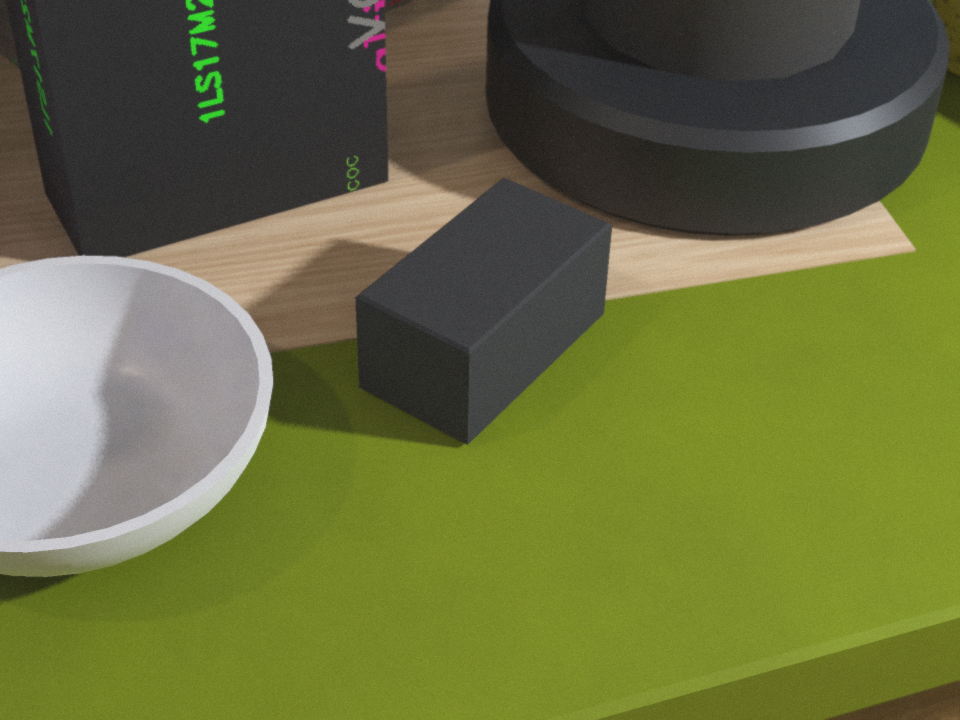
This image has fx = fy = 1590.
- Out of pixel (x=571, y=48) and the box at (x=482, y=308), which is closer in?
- the box at (x=482, y=308)
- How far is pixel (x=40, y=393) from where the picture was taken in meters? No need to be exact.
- 0.38m
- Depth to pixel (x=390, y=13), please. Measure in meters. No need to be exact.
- 0.53m
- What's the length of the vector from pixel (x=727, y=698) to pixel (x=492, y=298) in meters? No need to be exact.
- 0.11m
